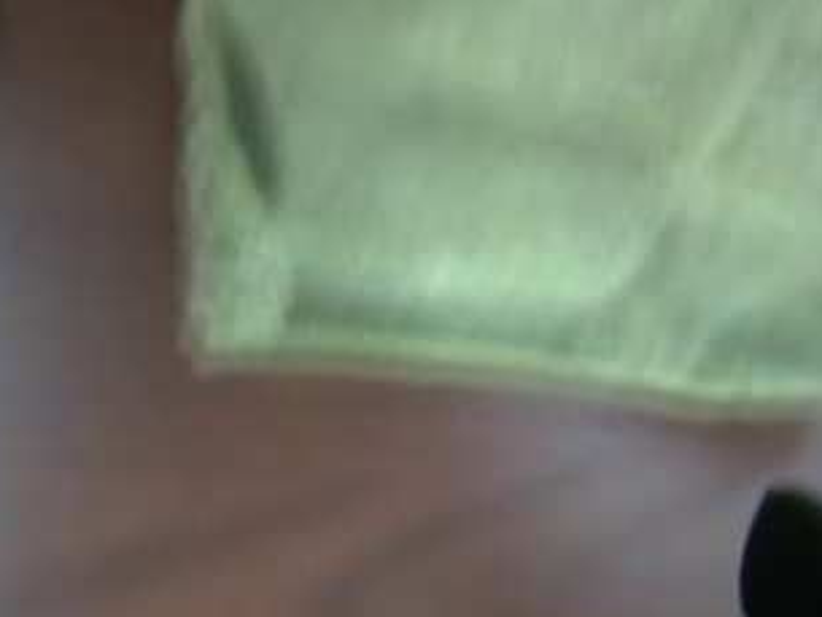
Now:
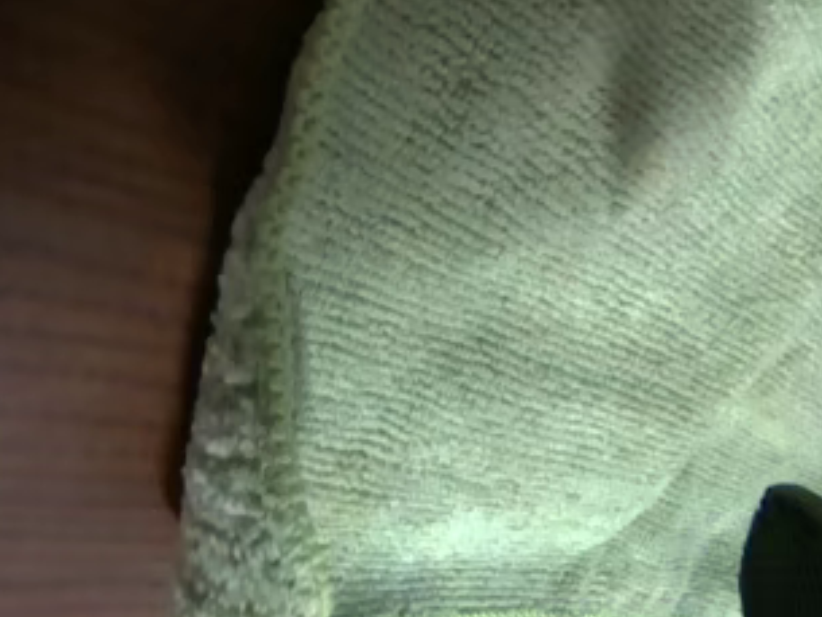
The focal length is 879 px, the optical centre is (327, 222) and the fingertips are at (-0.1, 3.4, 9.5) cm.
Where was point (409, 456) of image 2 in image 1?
[375, 191]
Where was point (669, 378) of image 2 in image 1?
[619, 138]
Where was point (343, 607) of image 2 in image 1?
[340, 313]
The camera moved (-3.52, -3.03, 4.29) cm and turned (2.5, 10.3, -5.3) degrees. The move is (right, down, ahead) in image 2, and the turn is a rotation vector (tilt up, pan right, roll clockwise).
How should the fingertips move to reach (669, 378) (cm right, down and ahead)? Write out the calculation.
Same point in image 1: (619, 138)
Lens distortion: small
Without the rotation = (619, 138) rotated by (-2.5, -10.3, 5.3) degrees = (456, 198)
Disparity in x = 456 - 669 = -213 px
Pixels from centre = 456 - 327 = 129 px
Depth = (focal length × move right - pixels from centre × move ahead) / disparity = (879 × (-3.52) - 129 × 4.29) / (-213) = (-3094.08 - 553.41) / (-213) = -3647.49 / (-213) = 17.1 cm
Right of the camera = (x - centre x) × depth / focal length = (669 - 327) × 17.1 / 879 = 6.7 cm
Down from the camera = (y - centre y) × depth / focal length = (378 - 222) × 17.1 / 879 = 3.0 cm
Offset = (right, down, depth) - fingertips = (6.7, 3.0, 17.1) - (-0.1, 3.4, 9.5) = (6.8, -0.4, 7.6) cm
Is that point where the fingertips would close? no
